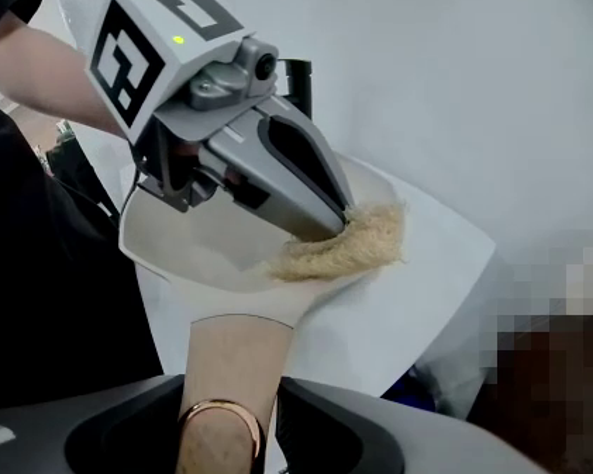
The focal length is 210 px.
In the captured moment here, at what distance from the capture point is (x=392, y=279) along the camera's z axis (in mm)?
230

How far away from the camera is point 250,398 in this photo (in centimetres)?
6.5

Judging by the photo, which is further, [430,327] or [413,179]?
[413,179]

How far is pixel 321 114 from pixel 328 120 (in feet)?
0.075

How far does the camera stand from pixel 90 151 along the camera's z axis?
455mm

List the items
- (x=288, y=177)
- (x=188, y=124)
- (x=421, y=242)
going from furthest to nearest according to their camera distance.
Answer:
1. (x=421, y=242)
2. (x=288, y=177)
3. (x=188, y=124)

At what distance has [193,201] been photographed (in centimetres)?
16.6

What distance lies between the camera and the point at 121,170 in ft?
1.681

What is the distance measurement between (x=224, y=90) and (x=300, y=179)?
0.065m

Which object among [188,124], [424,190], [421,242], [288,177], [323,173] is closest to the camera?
[188,124]

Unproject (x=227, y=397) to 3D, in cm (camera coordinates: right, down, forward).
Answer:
(-2.3, 5.9, 6.2)

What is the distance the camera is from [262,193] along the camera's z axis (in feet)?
0.396

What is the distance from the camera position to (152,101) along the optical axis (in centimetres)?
7.9

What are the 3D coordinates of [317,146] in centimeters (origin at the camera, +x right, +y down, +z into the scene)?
(1.7, -6.5, 15.7)

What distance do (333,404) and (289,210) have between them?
0.319 ft

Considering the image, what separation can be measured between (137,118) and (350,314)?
0.727ft

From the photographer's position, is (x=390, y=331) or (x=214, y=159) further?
(x=390, y=331)

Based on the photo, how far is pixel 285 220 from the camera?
13.2cm

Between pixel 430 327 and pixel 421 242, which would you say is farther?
pixel 421 242

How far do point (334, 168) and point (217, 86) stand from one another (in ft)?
0.306

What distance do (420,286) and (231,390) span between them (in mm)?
223

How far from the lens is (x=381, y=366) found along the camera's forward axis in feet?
0.540

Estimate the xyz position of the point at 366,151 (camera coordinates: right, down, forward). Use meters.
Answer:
(0.141, -0.168, 0.426)
